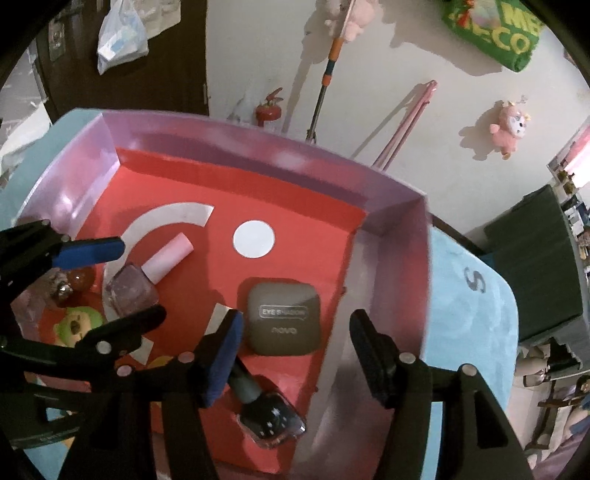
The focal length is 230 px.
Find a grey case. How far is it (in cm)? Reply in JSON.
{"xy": [283, 312], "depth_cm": 13.8}
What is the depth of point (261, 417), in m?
0.109
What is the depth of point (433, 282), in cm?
19.3
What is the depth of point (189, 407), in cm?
5.1
